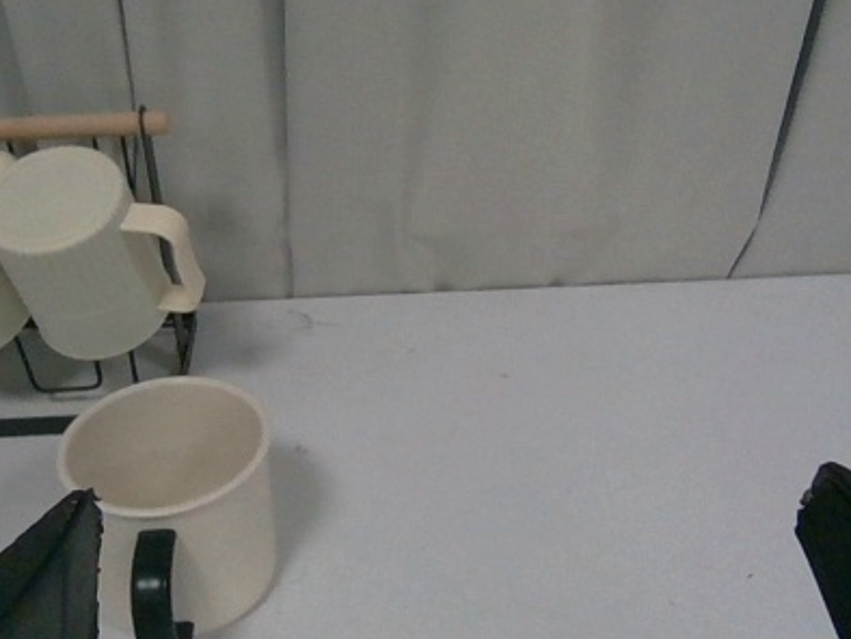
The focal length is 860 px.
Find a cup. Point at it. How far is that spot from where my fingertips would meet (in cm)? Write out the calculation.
Where the fingertips would meet: pixel (414, 494), depth ≈ 10.0 cm
Cup: pixel (169, 452), depth ≈ 43.9 cm
Ahead = object depth - fingertip depth = 43.9 - 10.0 = 33.9 cm
Right of the fingertips ≈ -9.8 cm
Down from the fingertips ≈ 5.4 cm
Total distance = √(ahead² + right² + down²) = √(33.9² + (-9.8)² + 5.4²) = 35.7 cm
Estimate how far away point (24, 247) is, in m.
0.42
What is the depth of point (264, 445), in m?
0.37
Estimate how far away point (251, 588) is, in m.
0.40
